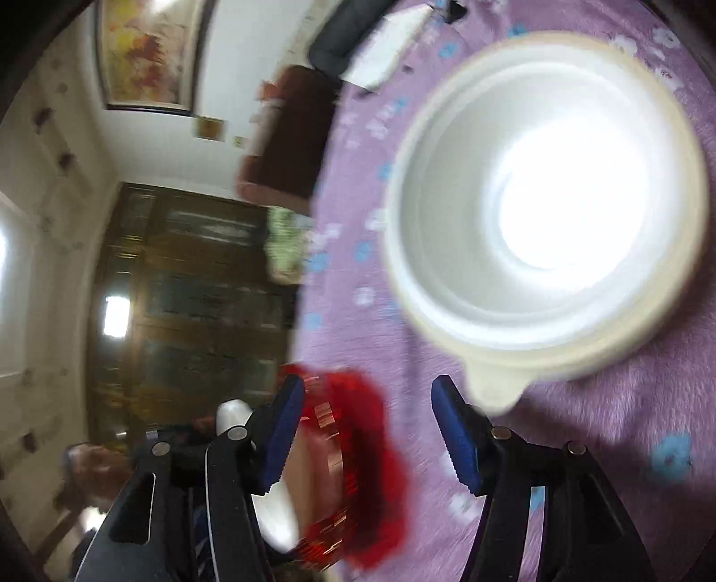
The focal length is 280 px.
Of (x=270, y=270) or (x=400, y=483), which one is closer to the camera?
(x=400, y=483)

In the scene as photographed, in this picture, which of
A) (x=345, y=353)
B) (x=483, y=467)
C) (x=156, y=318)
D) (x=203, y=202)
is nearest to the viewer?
(x=483, y=467)

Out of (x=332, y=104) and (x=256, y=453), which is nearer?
(x=256, y=453)

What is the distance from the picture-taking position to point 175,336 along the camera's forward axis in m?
2.466

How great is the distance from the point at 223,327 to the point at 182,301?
0.555 metres

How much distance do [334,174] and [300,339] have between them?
234mm

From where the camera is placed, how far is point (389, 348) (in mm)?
198

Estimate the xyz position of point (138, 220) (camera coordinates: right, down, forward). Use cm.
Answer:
(-261.9, -101.8, 226.6)

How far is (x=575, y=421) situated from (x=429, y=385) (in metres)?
0.090

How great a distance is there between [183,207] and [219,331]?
1.543m

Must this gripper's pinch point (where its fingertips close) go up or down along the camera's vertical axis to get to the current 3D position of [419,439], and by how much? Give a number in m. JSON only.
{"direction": "down", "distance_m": 0.045}

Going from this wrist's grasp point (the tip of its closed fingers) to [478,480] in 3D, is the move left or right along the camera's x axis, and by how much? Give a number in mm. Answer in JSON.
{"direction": "right", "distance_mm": 31}

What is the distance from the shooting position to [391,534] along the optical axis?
15.0cm

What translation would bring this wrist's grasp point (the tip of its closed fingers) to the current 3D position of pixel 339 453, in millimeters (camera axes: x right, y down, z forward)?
(-18, 61, 37)

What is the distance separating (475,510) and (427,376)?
86 mm

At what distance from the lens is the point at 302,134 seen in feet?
3.885

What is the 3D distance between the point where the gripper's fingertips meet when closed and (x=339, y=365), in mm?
136

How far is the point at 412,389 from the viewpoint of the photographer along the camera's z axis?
169mm

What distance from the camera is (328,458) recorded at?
0.545ft

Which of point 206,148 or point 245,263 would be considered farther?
point 245,263

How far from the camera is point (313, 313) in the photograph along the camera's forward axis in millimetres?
336

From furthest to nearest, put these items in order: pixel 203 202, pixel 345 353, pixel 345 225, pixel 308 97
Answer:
pixel 203 202 → pixel 308 97 → pixel 345 225 → pixel 345 353

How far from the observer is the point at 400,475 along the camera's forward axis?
0.160 meters

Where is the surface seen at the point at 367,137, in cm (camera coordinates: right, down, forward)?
(0.3, -20.7, 28.8)

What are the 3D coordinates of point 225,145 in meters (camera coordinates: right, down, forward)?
(-1.298, -1.510, 1.992)

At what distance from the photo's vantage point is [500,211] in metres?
0.124

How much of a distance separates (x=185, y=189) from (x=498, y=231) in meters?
3.564
